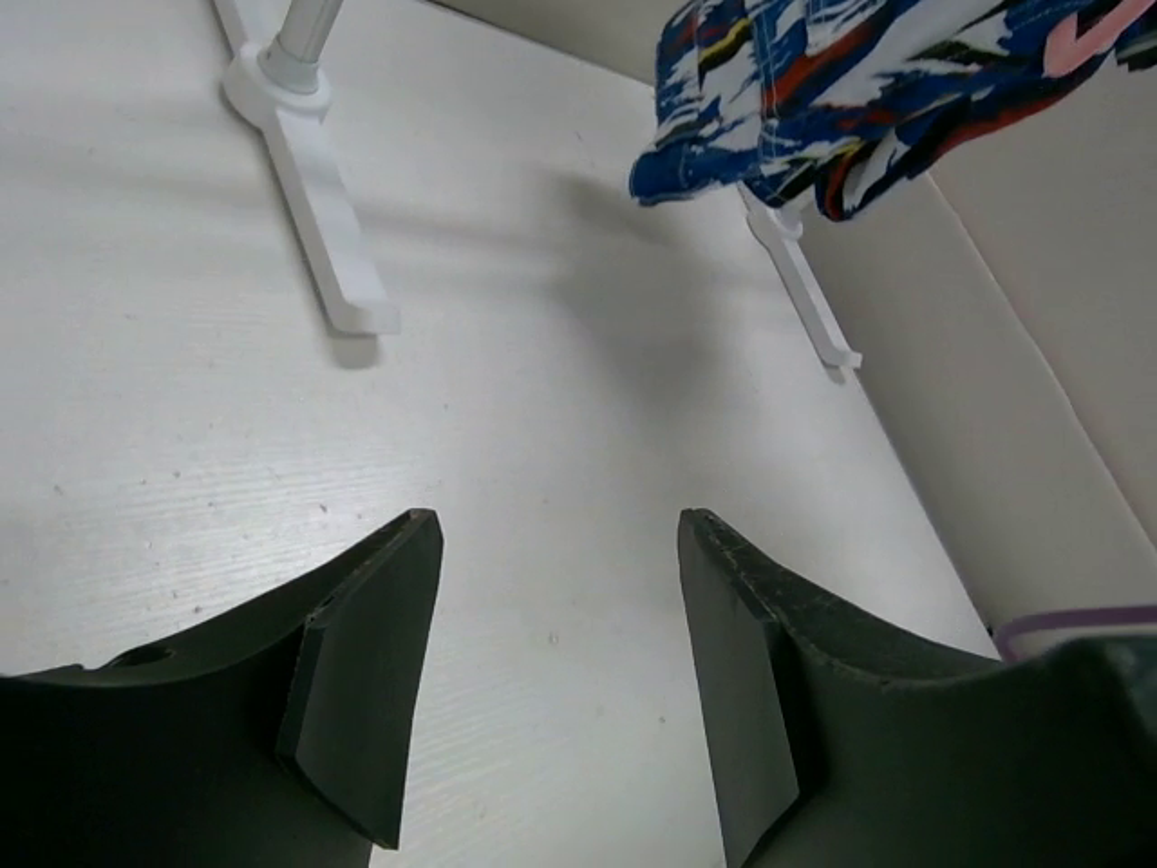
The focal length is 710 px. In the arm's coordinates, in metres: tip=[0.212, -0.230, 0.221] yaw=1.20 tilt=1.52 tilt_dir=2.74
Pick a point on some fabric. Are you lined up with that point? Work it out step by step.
Fabric: pixel (789, 98)
Going straight down, the gripper lands at: (294, 727)
Offset right in the image: about 0.157 m
Offset up in the image: about 0.336 m
Image right, in the arm's axes = (cos(yaw), sin(yaw)) = (cos(1.20), sin(1.20)) = (0.362, 0.932)
Image up, in the arm's axes = (-sin(yaw), cos(yaw)) = (-0.932, 0.362)
Move = offset right * image right + offset up * image up = 0.157 * (0.362, 0.932) + 0.336 * (-0.932, 0.362) = (-0.256, 0.268) m
Goal = tip + move = (0.212, -0.230) + (-0.256, 0.268) = (-0.044, 0.038) m
Length of the move = sqrt((-0.256)^2 + 0.268^2) = 0.371 m
Lined up (within 0.02 m)? 0.371 >= 0.02, so no
